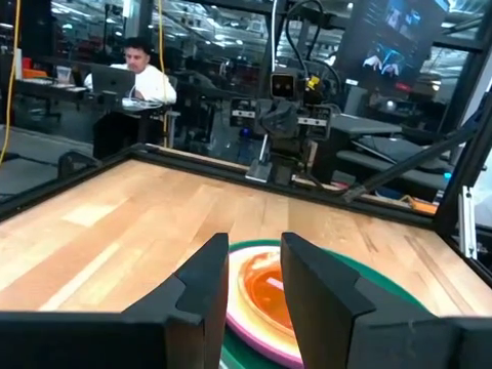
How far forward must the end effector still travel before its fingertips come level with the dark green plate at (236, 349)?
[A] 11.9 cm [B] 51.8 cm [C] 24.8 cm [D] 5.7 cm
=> A
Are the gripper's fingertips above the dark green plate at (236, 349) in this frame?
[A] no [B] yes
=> B
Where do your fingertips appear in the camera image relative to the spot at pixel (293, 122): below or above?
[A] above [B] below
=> B
